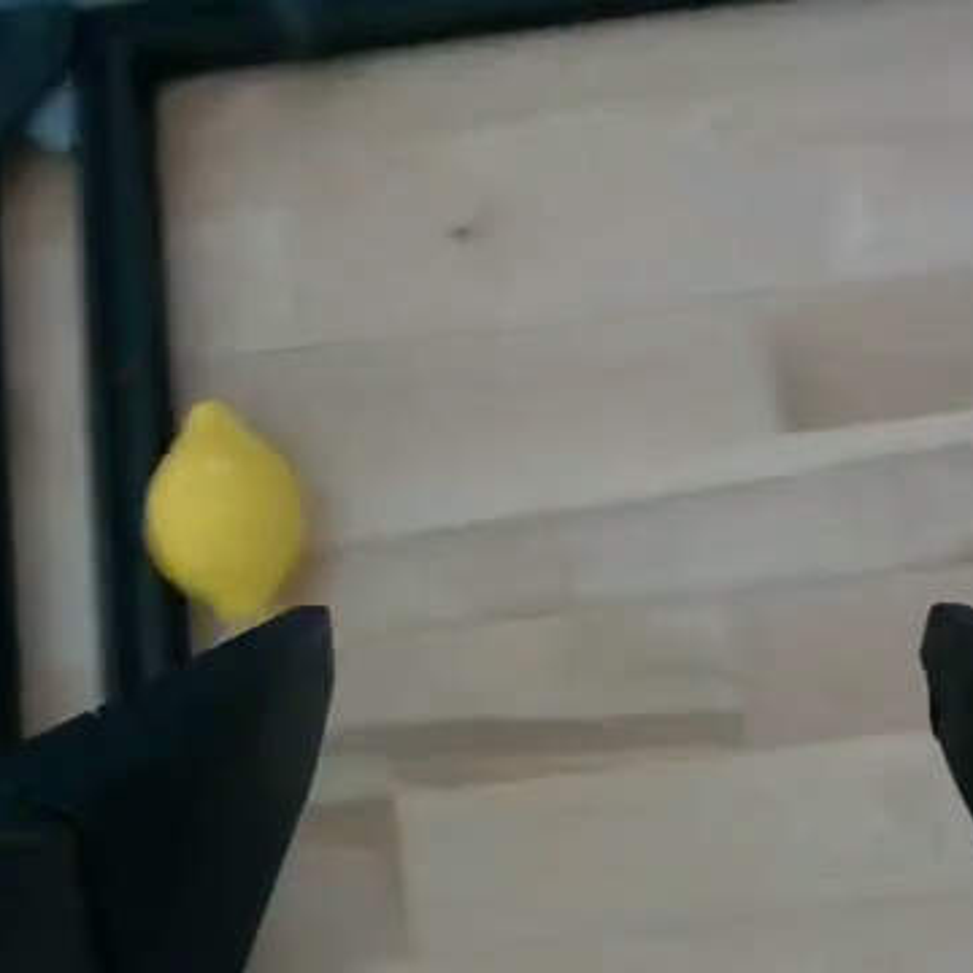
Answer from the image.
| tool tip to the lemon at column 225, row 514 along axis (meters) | 0.122 |
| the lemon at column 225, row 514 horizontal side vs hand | left |
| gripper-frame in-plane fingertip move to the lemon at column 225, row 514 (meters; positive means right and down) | (-0.091, 0.030) |
